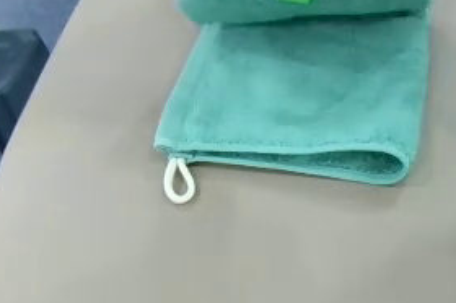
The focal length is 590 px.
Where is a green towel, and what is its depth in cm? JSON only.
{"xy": [311, 90], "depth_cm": 40.7}
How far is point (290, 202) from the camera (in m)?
0.359
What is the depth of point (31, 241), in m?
0.344
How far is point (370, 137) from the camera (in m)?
0.369
